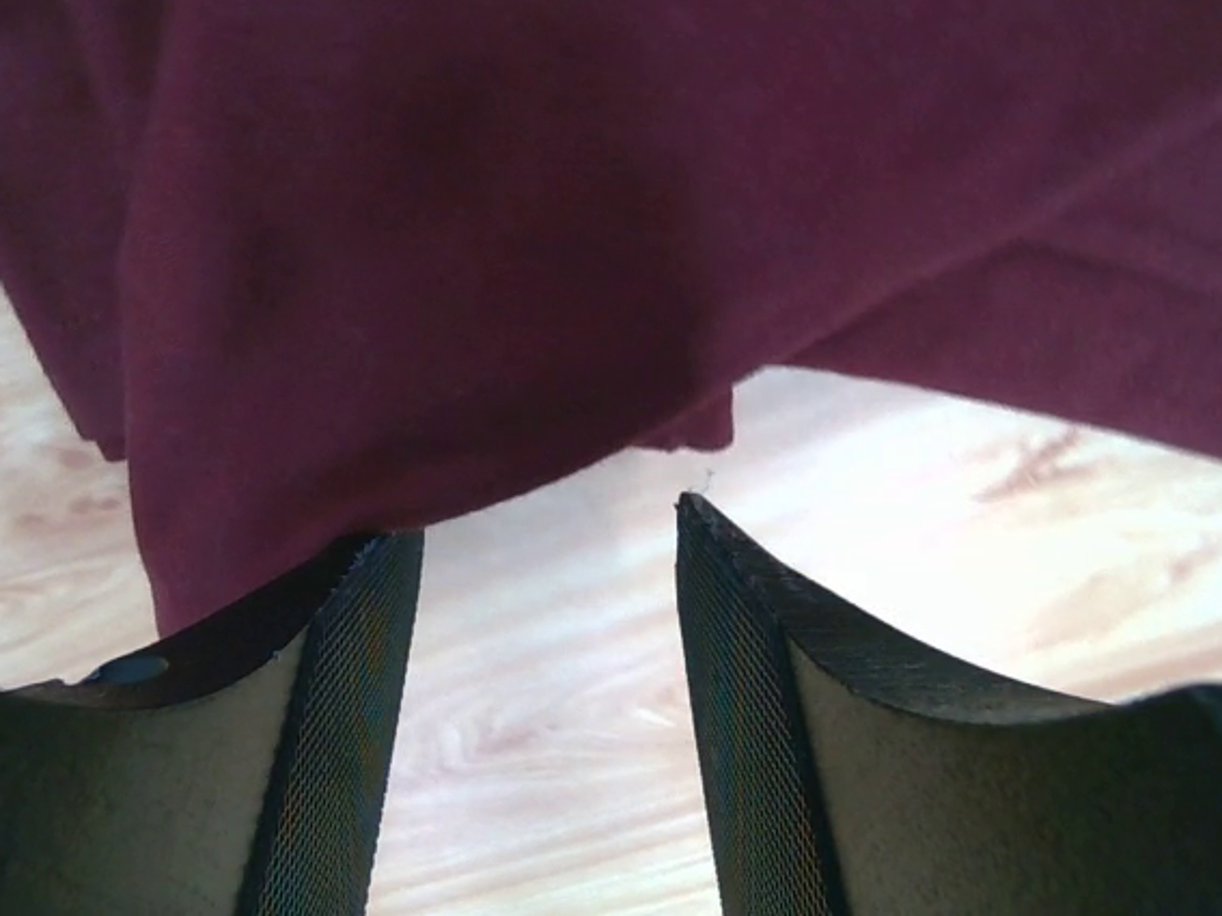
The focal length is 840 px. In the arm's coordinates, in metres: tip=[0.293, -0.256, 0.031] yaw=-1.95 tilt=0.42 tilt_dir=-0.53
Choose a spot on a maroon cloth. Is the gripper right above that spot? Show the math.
Maroon cloth: at (382, 199)
Going straight down, the gripper lands at: (543, 487)
Gap right in the image ≈ -0.027 m
Gap up in the image ≈ 0.054 m
Image right, in the arm's axes = (cos(yaw), sin(yaw)) = (cos(-1.95), sin(-1.95)) = (-0.370, -0.929)
Image up, in the arm's axes = (-sin(yaw), cos(yaw)) = (0.929, -0.370)
Move = gap right * image right + gap up * image up = -0.027 * (-0.370, -0.929) + 0.054 * (0.929, -0.370) = (0.060, 0.005) m
Target = tip + move = (0.293, -0.256) + (0.060, 0.005) = (0.353, -0.251) m
Distance to move = sqrt(0.060^2 + 0.005^2) = 0.060 m
Lined up (within 0.02 m)? 0.060 >= 0.02, so no
